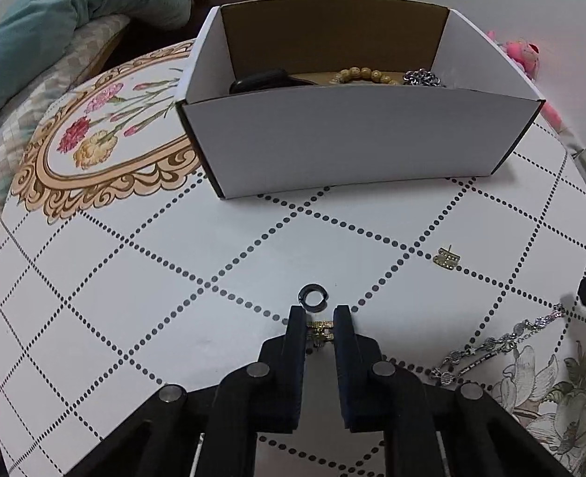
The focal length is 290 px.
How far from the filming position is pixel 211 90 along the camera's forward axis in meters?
0.131

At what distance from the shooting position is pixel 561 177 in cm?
15.4

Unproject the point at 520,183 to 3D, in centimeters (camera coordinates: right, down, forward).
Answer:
(15.8, -3.9, 15.3)

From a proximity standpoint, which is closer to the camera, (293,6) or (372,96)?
(372,96)

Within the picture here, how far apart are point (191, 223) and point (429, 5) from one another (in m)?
0.224

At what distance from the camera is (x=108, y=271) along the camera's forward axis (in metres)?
0.146

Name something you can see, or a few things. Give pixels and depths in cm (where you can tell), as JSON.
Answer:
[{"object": "silver chain", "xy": [492, 349]}, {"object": "small gold earring", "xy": [321, 329], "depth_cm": 12.6}, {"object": "bead bracelet", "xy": [364, 75]}, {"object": "white cardboard box", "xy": [352, 140], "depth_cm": 12.4}, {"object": "table", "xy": [137, 286], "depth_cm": 14.1}, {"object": "teal quilt", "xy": [35, 43]}]

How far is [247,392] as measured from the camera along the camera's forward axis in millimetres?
65

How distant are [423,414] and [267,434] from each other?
0.084 m

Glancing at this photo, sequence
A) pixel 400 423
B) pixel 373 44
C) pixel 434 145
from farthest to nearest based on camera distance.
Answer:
pixel 373 44, pixel 434 145, pixel 400 423

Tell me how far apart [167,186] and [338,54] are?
0.157m

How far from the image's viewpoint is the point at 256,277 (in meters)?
0.139

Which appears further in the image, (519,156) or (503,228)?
(519,156)

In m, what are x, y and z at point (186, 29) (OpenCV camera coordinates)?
(-0.593, -1.096, 1.155)

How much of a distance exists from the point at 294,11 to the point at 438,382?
238 millimetres

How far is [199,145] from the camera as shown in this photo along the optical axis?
0.117m

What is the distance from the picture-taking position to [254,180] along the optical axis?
0.145 metres

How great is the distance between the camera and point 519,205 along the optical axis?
14.6 cm
